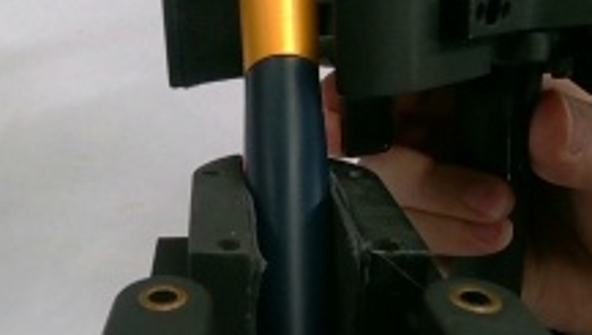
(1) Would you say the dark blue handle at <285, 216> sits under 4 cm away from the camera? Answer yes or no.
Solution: no
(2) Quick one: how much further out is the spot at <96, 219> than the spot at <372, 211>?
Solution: approx. 15.9 cm
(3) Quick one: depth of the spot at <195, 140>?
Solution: approx. 32.8 cm
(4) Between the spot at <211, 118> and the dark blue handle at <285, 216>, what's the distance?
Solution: approx. 26.9 cm
